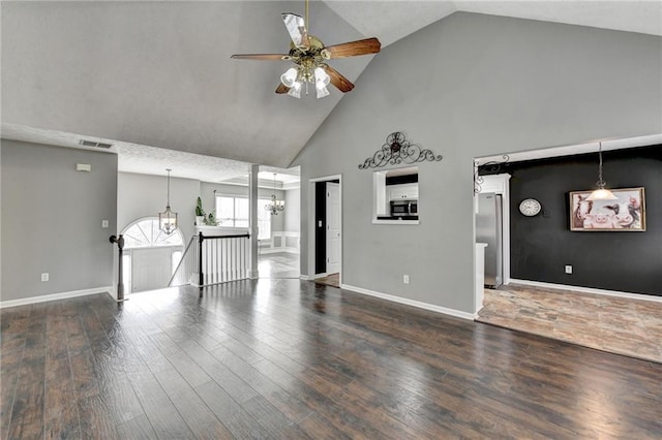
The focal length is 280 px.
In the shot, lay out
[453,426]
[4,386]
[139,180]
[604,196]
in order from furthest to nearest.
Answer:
[139,180]
[604,196]
[4,386]
[453,426]

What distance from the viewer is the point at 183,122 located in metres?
4.33

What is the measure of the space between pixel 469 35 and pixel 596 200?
151 inches

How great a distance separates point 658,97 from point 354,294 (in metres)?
4.32

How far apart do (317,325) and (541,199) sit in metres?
5.23

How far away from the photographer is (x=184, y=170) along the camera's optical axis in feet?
24.1

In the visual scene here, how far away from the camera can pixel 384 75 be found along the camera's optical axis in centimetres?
474

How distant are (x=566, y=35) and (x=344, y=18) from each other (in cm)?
280

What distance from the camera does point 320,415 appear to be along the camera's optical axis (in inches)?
75.2

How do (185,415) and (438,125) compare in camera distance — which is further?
(438,125)

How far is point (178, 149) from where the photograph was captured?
4738 millimetres

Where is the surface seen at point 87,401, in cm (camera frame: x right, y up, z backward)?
(-179, -133, -204)

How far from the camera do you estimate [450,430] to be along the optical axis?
1.78 m

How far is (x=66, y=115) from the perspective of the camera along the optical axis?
3582 mm

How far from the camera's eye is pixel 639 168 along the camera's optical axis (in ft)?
15.3

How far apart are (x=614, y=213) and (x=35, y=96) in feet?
28.7

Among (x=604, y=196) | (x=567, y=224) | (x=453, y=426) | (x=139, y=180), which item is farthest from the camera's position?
(x=139, y=180)

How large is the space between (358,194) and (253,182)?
245cm

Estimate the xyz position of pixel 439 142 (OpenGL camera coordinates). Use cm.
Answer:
(158, 114, -407)

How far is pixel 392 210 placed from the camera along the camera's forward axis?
7676 mm

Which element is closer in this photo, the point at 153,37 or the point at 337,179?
the point at 153,37

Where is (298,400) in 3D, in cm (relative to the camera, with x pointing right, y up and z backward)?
(-24, -135, -207)

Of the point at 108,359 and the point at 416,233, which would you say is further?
the point at 416,233
